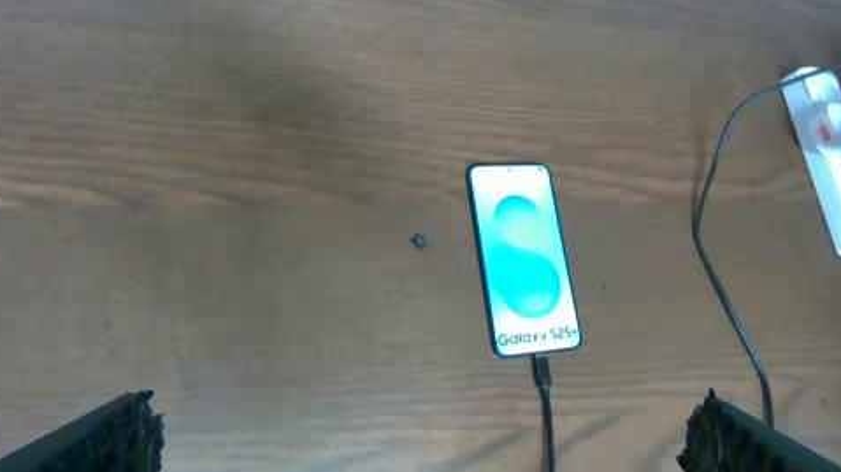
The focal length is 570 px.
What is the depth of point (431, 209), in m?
0.46
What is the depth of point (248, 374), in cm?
38.9
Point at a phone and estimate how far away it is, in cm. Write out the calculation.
Location: (518, 236)
Edges: (509, 163), (537, 351)
Apparent size = sqrt((537 - 509)^2 + (351 - 163)^2) = 190 px
Real size: about 15.7 cm
Distance = focal length * real size / apparent size = 570 * 15.7 / 190 = 47.1 cm
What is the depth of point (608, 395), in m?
0.46
